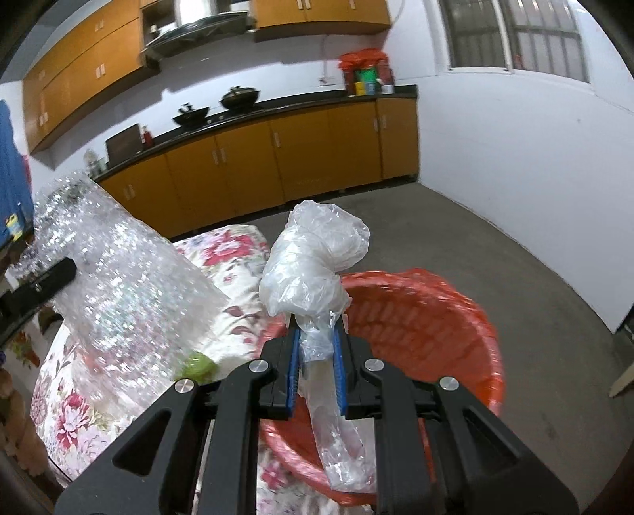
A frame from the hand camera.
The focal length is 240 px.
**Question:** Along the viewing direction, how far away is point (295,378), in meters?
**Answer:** 0.08 m

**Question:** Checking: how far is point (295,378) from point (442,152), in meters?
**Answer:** 1.90 m

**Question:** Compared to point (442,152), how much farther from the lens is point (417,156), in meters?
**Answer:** 0.30 m

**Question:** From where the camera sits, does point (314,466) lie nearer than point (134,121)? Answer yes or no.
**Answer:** yes

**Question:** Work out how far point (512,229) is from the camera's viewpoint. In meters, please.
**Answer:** 1.10 m

